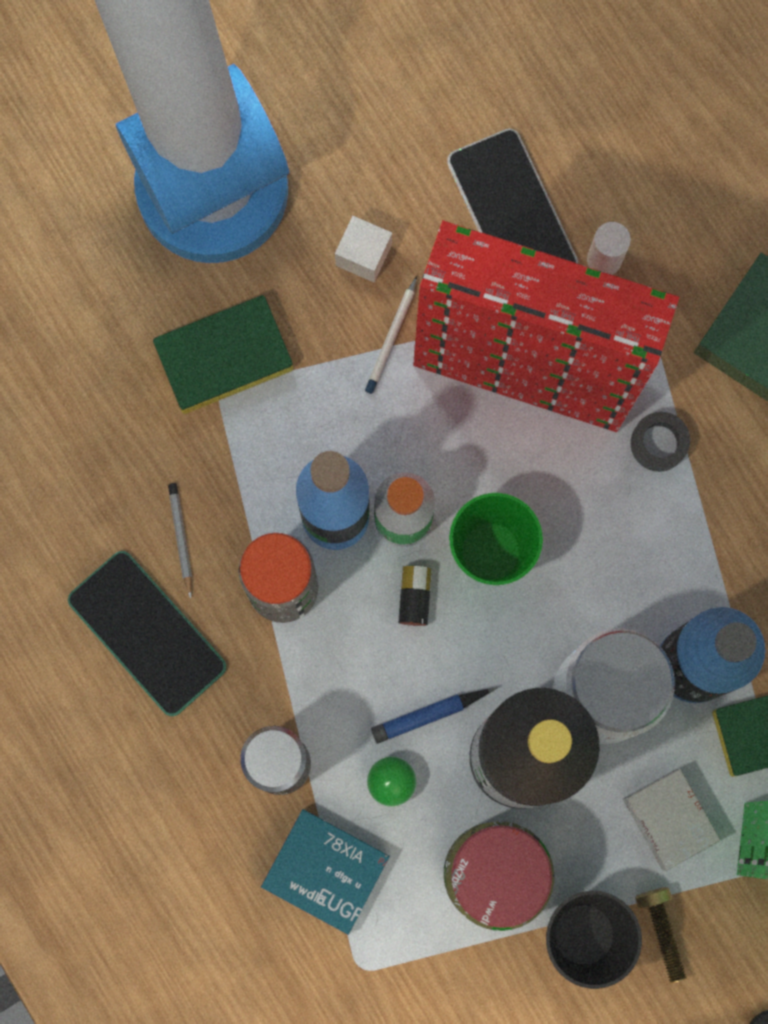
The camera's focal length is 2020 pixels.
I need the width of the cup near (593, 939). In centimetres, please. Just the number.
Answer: 8
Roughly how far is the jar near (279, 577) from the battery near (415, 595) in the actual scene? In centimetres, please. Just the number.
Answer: 16
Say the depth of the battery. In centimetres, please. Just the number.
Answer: 175
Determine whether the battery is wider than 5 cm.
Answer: no
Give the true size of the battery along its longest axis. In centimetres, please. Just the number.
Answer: 5
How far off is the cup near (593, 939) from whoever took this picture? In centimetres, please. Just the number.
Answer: 173
